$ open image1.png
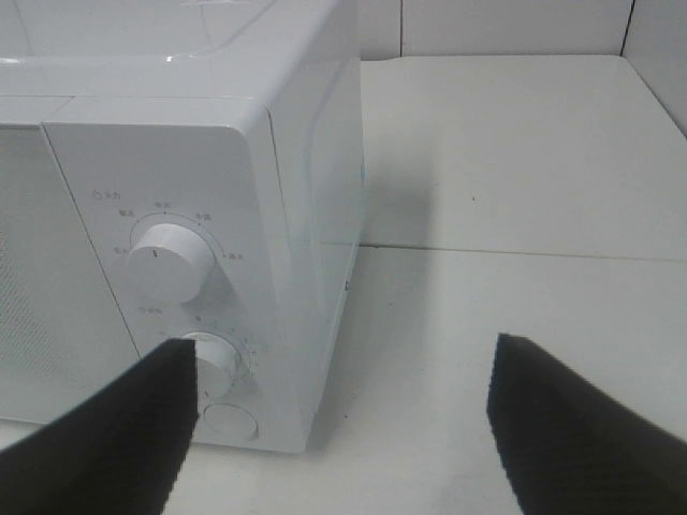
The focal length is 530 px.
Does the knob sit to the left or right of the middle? Left
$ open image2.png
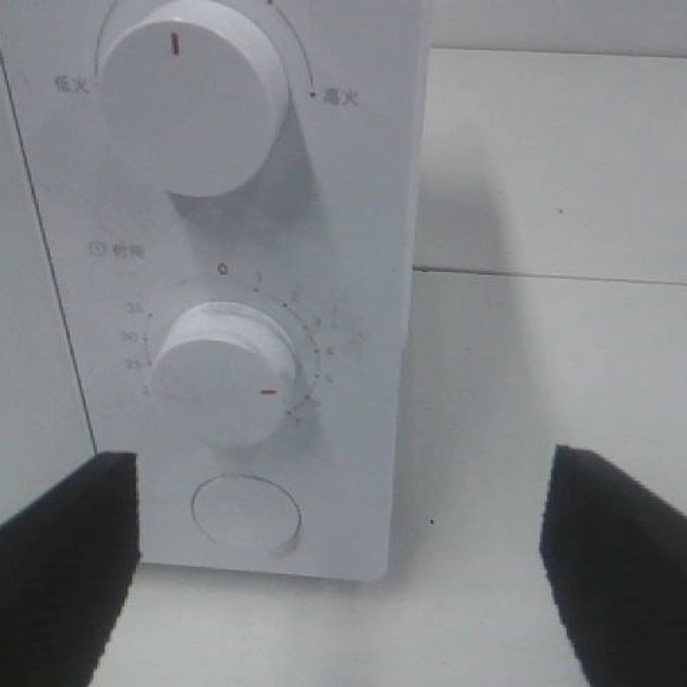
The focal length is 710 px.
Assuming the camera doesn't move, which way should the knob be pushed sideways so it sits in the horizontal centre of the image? Right
